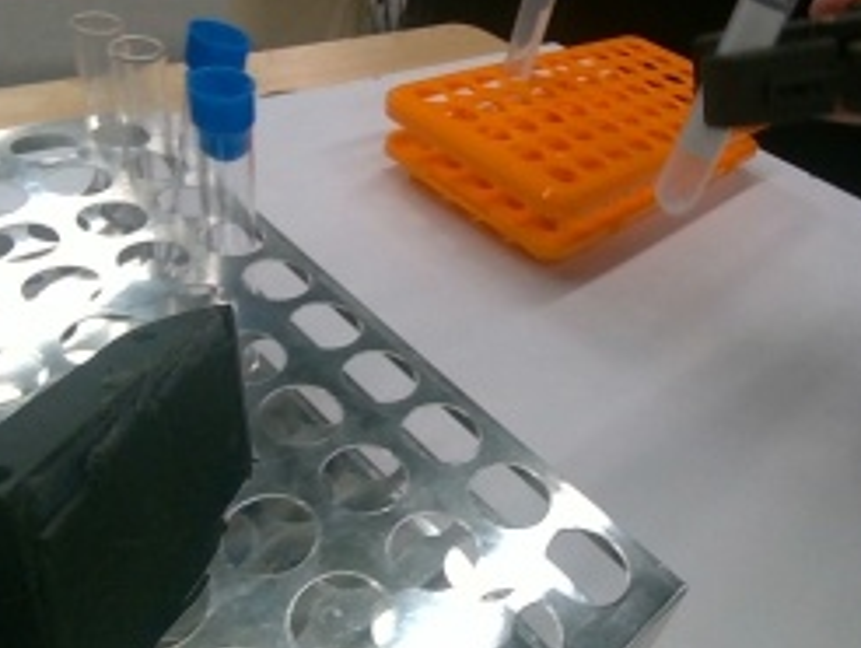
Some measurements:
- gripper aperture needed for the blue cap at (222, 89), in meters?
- The blue cap at (222, 89): about 0.014 m.
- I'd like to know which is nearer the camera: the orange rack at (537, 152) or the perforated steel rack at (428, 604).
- The nearer one is the perforated steel rack.
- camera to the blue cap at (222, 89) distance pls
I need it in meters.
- Its depth is about 0.190 m.
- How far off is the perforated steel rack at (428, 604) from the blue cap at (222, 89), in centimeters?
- Best guess: 13.4 cm.
